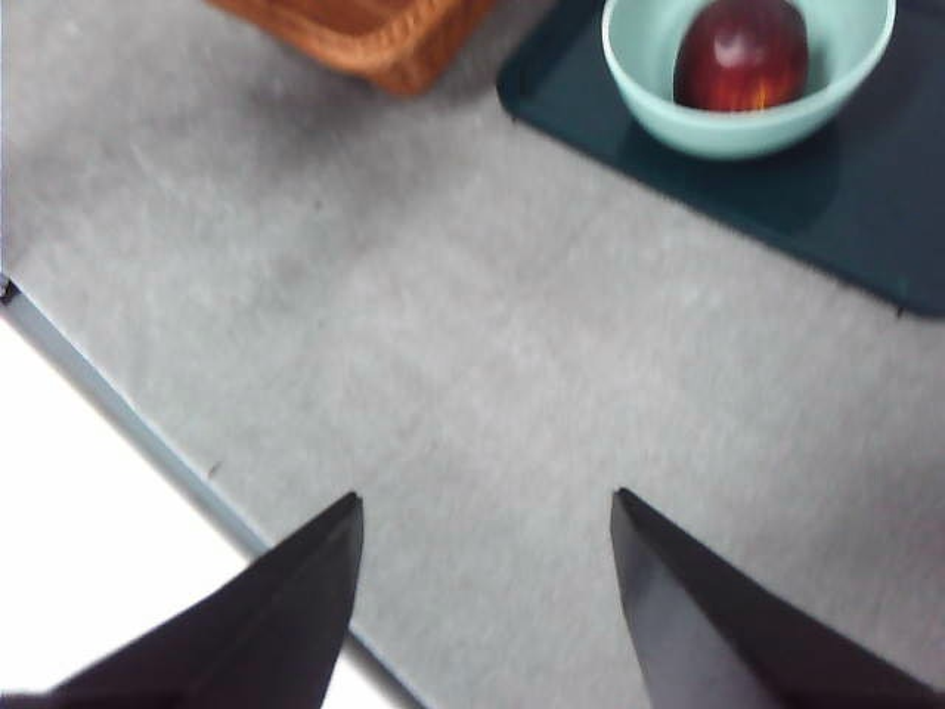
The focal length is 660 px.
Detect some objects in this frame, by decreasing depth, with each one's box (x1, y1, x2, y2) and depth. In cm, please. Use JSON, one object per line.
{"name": "light green bowl", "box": [602, 0, 896, 160], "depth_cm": 33.0}
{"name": "dark blue tray", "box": [499, 0, 945, 316], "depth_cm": 30.6}
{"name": "dark red apple", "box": [675, 0, 809, 112], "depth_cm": 28.8}

